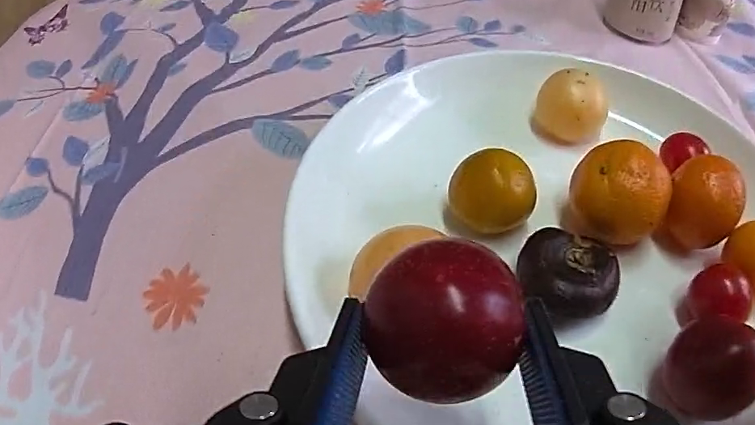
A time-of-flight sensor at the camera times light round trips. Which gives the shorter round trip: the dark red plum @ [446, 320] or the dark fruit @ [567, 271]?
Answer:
the dark red plum
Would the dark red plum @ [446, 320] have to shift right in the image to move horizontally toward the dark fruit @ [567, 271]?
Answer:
yes
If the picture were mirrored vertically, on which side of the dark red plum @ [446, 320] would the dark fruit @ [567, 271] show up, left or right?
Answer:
right
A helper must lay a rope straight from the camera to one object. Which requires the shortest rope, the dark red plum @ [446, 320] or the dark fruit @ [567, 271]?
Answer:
the dark red plum
